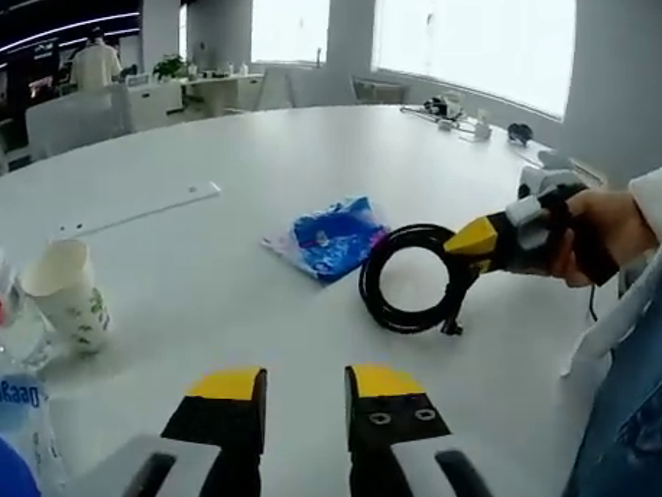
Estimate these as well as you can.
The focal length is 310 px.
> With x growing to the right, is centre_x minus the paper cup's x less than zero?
no
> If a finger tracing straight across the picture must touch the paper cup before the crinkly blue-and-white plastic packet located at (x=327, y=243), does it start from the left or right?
left
